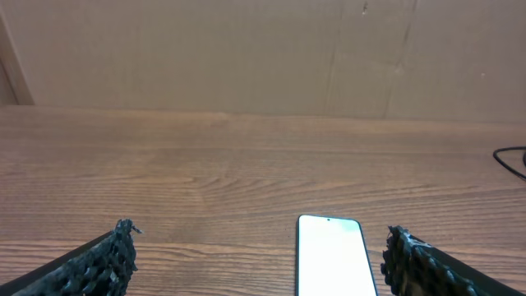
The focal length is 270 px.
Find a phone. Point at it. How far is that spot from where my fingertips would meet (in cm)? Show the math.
Where the fingertips would meet: pixel (261, 242), depth ≈ 9.5 cm
Phone: pixel (334, 274), depth ≈ 26.8 cm
Ahead = object depth - fingertip depth = 26.8 - 9.5 = 17.3 cm
Right of the fingertips ≈ 7.3 cm
Down from the fingertips ≈ 9.3 cm
Distance = sqrt(ahead^2 + right^2 + down^2) = sqrt(17.3^2 + 7.3^2 + 9.3^2) = 21.0 cm
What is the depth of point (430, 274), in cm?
7.3
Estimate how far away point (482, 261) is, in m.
0.293
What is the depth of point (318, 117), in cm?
61.7
